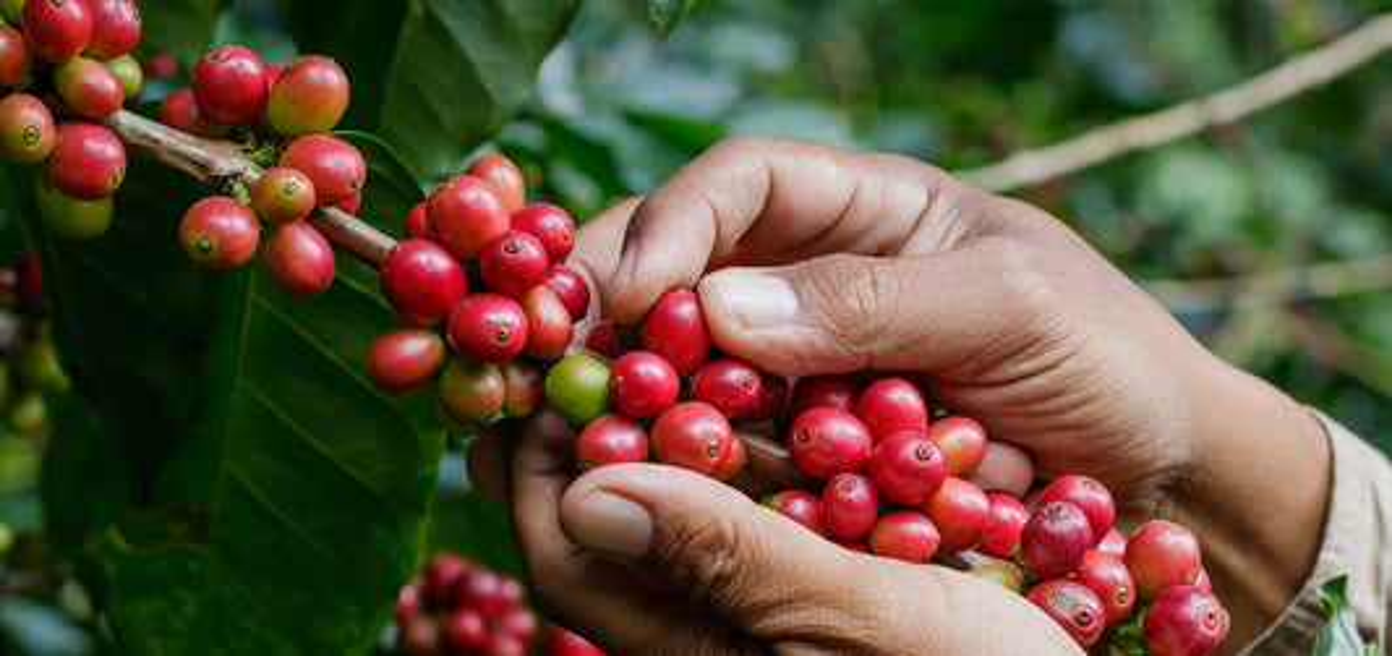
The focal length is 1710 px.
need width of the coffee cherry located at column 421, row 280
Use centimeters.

1.3 centimeters or so.

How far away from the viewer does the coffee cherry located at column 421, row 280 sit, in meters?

Around 0.275 meters.

